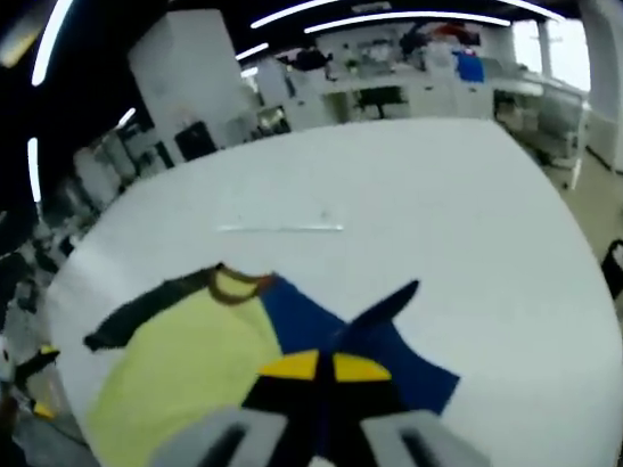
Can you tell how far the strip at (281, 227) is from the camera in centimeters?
44.5 cm.
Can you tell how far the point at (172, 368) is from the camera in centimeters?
25.9 cm.
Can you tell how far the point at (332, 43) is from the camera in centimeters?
474.8 cm.
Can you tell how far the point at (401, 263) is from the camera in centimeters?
30.3 cm.
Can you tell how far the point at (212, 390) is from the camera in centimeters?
22.6 cm.
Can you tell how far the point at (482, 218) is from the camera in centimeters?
31.5 cm.
